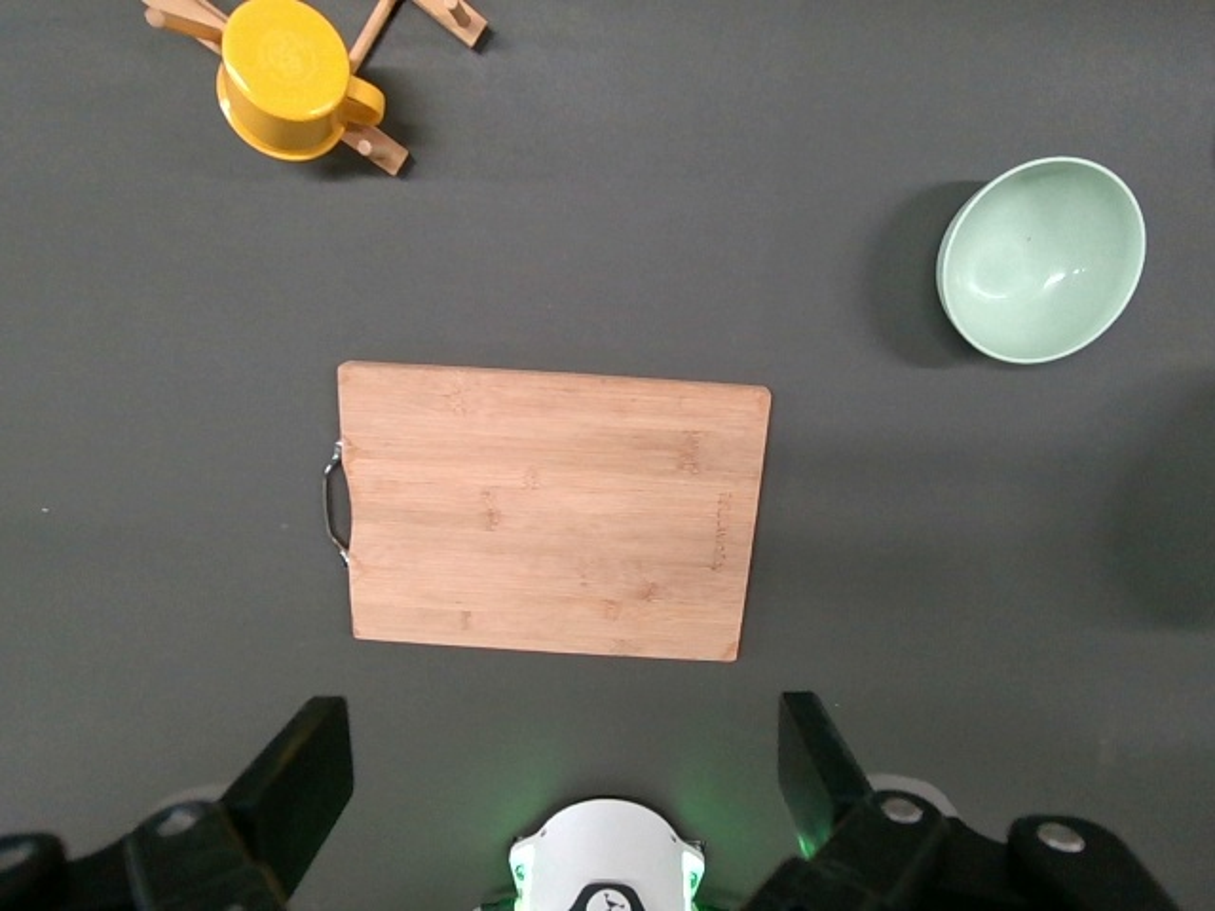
the wooden cutting board width estimate ... 32.6 centimetres
the wooden cutting board camera range ... 59.4 centimetres
